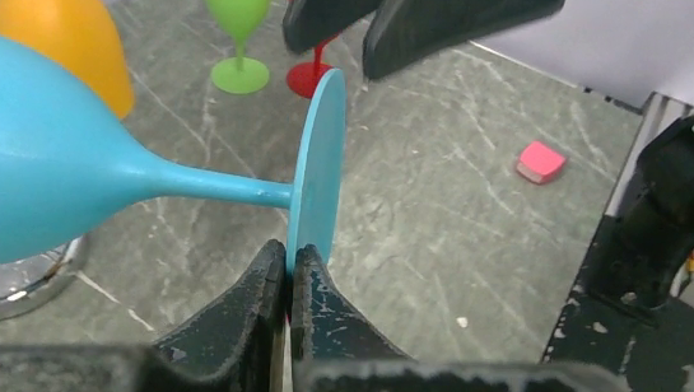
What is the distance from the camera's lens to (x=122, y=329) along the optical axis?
46.0 cm

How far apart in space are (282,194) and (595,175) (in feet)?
1.938

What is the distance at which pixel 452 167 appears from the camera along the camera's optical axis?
2.093 ft

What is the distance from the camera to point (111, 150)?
0.154m

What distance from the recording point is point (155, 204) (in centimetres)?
55.0

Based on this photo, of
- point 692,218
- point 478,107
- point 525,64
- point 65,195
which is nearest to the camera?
point 65,195

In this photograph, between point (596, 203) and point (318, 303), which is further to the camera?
point (596, 203)

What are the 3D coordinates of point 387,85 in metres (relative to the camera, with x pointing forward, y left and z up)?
(0.720, -0.052, 0.144)

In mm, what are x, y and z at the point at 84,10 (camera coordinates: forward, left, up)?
(326, 161, 114)

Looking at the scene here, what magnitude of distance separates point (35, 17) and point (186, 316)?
0.893 ft

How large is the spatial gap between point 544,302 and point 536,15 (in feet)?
1.314

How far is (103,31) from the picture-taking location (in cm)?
33.9

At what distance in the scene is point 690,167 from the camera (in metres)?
0.475

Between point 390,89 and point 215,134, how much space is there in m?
0.236

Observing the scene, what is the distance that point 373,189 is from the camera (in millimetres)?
601

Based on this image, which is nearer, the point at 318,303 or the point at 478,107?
the point at 318,303

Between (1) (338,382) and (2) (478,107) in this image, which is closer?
(1) (338,382)

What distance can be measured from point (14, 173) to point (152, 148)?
1.566ft

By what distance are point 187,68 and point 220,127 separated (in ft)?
0.402

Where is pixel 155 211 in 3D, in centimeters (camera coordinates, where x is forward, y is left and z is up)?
(54.3, 19.3, -1.6)

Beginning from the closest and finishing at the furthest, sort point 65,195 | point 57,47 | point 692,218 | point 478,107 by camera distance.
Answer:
1. point 65,195
2. point 57,47
3. point 692,218
4. point 478,107

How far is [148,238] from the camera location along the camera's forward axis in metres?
0.521

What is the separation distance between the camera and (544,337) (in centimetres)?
50.9
